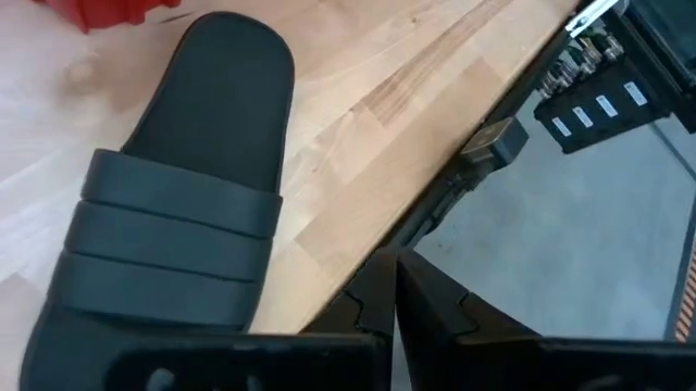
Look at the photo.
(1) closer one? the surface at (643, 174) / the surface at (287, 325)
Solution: It's the surface at (287, 325).
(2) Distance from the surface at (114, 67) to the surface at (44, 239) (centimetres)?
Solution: Looks like 12.0 cm.
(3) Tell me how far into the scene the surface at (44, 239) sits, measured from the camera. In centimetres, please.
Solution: Close to 19.8 cm.
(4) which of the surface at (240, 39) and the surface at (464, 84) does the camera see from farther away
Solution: It would be the surface at (464, 84).
